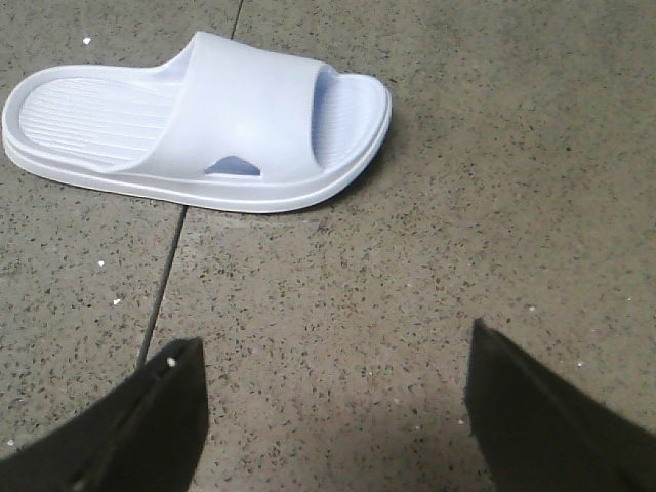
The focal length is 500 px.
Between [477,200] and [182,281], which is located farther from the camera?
[477,200]

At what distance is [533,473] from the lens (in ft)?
0.28

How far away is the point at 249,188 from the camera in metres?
0.29

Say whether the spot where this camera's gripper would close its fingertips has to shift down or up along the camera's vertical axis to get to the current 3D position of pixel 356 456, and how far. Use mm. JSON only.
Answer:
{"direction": "down", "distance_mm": 70}

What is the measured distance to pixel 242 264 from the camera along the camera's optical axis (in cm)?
28.6

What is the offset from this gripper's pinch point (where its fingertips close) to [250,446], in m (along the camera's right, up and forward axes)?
(-0.037, -0.067, 0.119)

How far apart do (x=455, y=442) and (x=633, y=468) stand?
18.7cm

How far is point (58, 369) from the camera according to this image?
0.26 metres

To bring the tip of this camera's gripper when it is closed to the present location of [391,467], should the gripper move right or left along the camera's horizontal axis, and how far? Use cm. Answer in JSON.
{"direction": "right", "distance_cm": 2.7}

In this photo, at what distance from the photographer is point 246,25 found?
1.302ft

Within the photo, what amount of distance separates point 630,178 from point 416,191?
13.2 cm

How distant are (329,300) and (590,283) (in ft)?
0.47

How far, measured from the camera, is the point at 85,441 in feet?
0.24

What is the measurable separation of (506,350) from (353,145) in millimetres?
214

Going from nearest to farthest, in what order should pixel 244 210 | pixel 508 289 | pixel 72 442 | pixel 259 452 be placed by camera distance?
pixel 72 442
pixel 259 452
pixel 508 289
pixel 244 210

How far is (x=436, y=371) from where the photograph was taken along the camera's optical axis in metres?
0.25

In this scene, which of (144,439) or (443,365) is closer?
(144,439)

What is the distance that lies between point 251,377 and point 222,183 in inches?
4.27

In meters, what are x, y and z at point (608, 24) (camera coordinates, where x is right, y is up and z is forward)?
(0.218, 0.162, 0.392)

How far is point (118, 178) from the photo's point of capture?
29.7cm

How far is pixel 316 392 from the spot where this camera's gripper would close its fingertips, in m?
0.14

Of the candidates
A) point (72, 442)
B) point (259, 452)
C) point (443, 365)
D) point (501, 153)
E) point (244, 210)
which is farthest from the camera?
point (501, 153)

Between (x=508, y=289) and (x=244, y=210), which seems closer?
(x=508, y=289)

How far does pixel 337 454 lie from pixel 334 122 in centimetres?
18.9

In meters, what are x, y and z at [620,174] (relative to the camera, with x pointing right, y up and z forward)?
(0.183, 0.037, 0.316)

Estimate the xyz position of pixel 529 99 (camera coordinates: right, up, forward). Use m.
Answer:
(0.141, 0.092, 0.350)

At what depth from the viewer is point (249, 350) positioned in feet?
0.85
